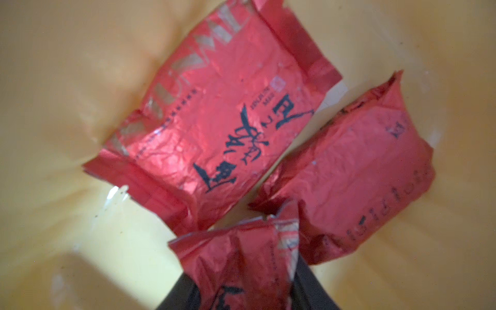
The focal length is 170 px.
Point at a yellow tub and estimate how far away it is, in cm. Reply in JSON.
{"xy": [86, 255], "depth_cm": 8.9}
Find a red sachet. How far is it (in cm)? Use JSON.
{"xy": [360, 170], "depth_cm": 8.0}
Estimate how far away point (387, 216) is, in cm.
8.9
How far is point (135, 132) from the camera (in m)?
0.064
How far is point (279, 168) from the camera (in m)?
0.086
